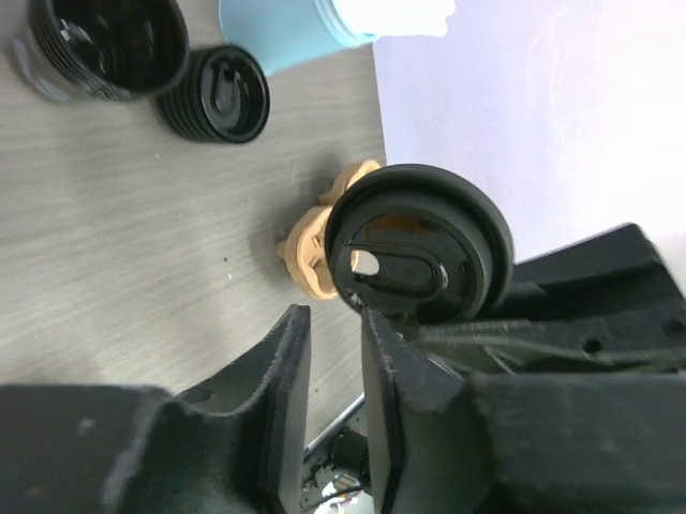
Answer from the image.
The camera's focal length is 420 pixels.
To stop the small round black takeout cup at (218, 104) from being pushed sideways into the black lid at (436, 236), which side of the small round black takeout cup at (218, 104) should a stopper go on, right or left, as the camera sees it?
Right
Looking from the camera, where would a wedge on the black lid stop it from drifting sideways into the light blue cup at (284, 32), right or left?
Left
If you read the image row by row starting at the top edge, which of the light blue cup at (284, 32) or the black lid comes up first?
The light blue cup
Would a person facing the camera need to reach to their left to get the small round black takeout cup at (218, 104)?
No
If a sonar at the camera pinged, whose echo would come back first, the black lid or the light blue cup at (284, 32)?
The black lid
